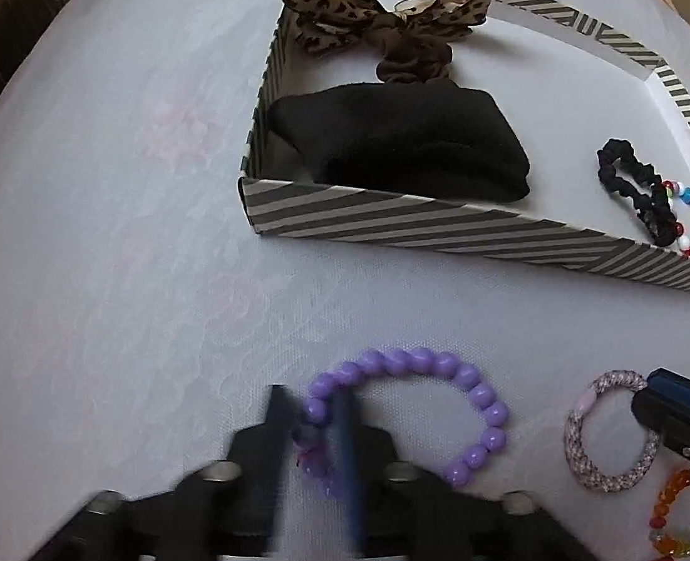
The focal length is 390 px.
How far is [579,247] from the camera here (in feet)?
0.432

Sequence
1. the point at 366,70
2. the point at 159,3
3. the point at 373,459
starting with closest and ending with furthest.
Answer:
1. the point at 373,459
2. the point at 366,70
3. the point at 159,3

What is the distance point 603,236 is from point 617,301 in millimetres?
53

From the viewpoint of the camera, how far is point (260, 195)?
0.120 meters

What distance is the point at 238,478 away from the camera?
0.246ft

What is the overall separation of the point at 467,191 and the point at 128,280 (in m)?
0.144

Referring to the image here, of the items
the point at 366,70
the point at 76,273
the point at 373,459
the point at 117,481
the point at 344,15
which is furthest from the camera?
the point at 366,70

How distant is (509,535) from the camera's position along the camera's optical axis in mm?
58

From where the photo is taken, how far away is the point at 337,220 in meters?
0.132

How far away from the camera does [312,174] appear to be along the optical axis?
0.121 m

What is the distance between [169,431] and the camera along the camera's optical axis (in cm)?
11.6

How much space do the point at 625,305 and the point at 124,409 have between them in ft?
0.732

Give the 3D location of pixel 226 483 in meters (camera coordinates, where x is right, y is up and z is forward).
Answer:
(-0.025, -0.044, 0.072)

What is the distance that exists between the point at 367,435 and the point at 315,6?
0.190 meters

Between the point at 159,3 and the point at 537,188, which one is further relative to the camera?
the point at 159,3

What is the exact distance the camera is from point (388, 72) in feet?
0.559

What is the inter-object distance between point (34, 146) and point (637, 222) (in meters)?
0.347

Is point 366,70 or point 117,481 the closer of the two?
point 117,481

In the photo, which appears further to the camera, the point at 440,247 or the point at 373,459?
the point at 440,247

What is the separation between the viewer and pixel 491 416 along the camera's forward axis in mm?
125

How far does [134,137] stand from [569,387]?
23.0 centimetres

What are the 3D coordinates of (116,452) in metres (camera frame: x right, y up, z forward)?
(-0.081, -0.062, 0.110)

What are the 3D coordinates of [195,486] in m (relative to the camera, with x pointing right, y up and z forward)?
(-0.031, -0.044, 0.069)
